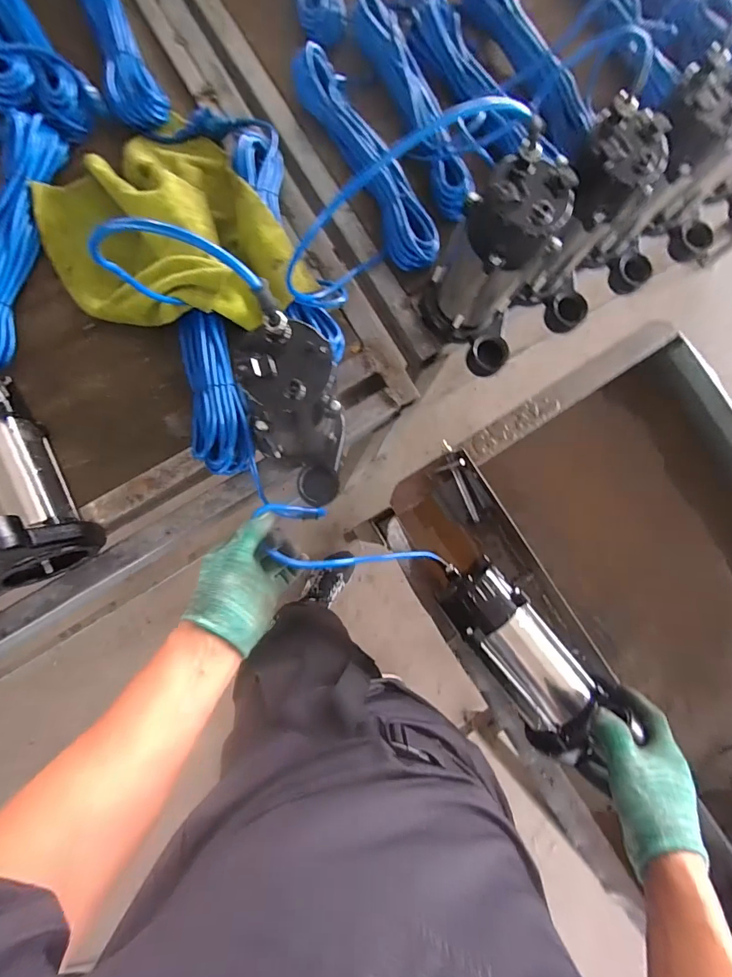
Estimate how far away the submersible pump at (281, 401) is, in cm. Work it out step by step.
Edge pixels: (275, 327), (323, 507)
Physical span ≈ 20.8 cm
Span in pixels = √((323 − 275)² + (507 − 327)²) = 186 px
Focal length ≈ 440 px
Distance from the camera = focal length × physical span ÷ span in pixels = 440 × 20.8 ÷ 186 = 49.2 cm
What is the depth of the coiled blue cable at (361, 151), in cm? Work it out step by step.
Edge pixels: (304, 44), (429, 267)
Physical span ≈ 38.1 cm
Span in pixels = √((429 − 304)² + (267 − 44)²) = 256 px
Distance from the camera = focal length × physical span ÷ span in pixels = 440 × 38.1 ÷ 256 = 65.5 cm
